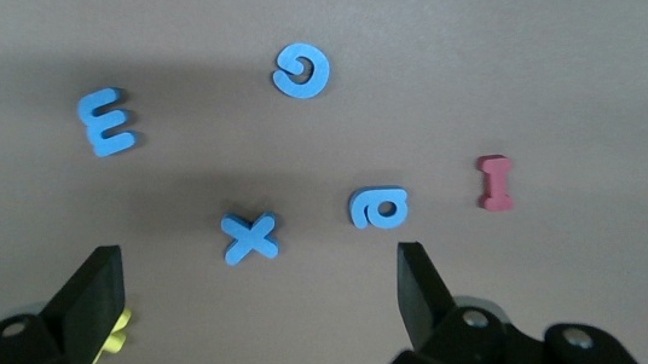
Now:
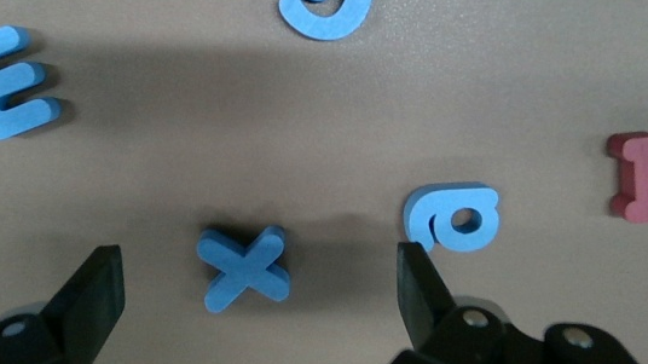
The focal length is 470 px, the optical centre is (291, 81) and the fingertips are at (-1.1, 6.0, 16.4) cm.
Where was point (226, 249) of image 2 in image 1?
[239, 225]
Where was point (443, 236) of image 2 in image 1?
[372, 218]
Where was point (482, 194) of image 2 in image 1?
[397, 192]
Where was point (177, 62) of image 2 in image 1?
[210, 109]
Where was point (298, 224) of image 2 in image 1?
[283, 210]
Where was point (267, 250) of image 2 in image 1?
[264, 226]
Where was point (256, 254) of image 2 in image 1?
[258, 228]
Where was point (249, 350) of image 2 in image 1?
[252, 289]
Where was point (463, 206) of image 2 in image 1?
[385, 200]
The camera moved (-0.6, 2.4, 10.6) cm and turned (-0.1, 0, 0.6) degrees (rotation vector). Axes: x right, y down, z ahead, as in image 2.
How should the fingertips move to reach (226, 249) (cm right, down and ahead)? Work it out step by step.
Same point in image 1: (239, 225)
Lens distortion: small
With the camera's turn undone = (239, 225) rotated by (0.1, 0, -0.6) degrees = (241, 225)
Shift in y = 225 - 249 = -24 px
Pixels from centre = 225 - 81 = 144 px
Depth = (focal length * move down - pixels from centre * move ahead) / shift = (470 * 2.4 - 144 * 10.6) / (-24) = (1128 - 1526.4) / (-24) = -398.4 / (-24) = 16.6 cm
Right of the camera = (x - centre x) * depth / focal length = (226 - 291) * 16.6 / 470 = -2.3 cm
Down from the camera = (y - centre y) * depth / focal length = (249 - 81) * 16.6 / 470 = 5.9 cm
From the fingertips = (right, down, depth) - fingertips = (-2.3, 5.9, 16.6) - (-1.1, 6.0, 16.4) = (-1.2, -0.1, 0.2) cm
If I closed now, would that point be between the fingertips? yes
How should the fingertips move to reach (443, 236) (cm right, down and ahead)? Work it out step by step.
Same point in image 1: (372, 218)
Lens distortion: small
With the camera's turn undone = (372, 218) rotated by (0.1, 0, -0.6) degrees = (373, 216)
Shift in x = 373 - 443 = -70 px
Pixels from centre = 373 - 291 = 82 px
Depth = (focal length * move right - pixels from centre * move ahead) / shift = (470 * (-0.6) - 82 * 10.6) / (-70) = (-282 - 869.2) / (-70) = -1151.2 / (-70) = 16.4 cm
Right of the camera = (x - centre x) * depth / focal length = (443 - 291) * 16.4 / 470 = 5.3 cm
Down from the camera = (y - centre y) * depth / focal length = (236 - 81) * 16.4 / 470 = 5.4 cm
From the fingertips = (right, down, depth) - fingertips = (5.3, 5.4, 16.4) - (-1.1, 6.0, 16.4) = (6.4, -0.6, 0.0) cm
If I closed now, would that point be between the fingertips? no
